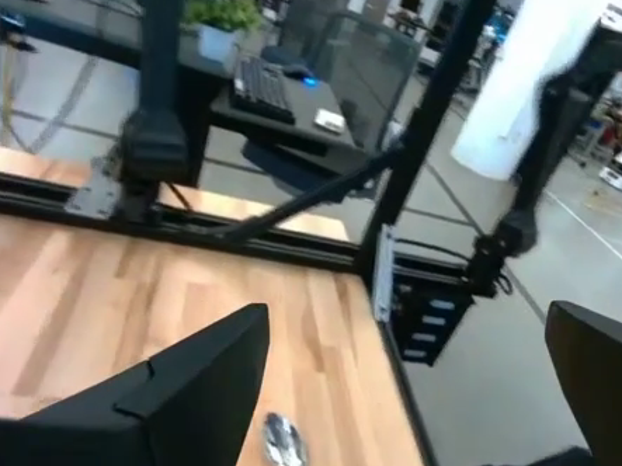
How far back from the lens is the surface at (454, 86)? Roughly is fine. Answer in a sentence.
Measured from the camera, the surface at (454, 86) is 24 inches away.
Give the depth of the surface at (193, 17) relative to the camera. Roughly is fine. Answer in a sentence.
Looking through the camera, the surface at (193, 17) is about 41 inches away.
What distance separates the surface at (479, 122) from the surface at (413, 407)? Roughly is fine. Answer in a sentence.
In the real scene, the surface at (479, 122) and the surface at (413, 407) are separated by 167 inches, point to point.
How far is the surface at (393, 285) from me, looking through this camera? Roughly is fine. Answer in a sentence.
The distance between the lens and the surface at (393, 285) is 31 inches.
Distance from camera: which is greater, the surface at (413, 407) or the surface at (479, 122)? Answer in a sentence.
Comparing how far the surface at (413, 407) and the surface at (479, 122) are from the camera, the farther is the surface at (479, 122).
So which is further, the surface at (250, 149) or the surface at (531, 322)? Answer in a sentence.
Of the surface at (250, 149) and the surface at (531, 322), the more distant from the viewpoint is the surface at (531, 322).
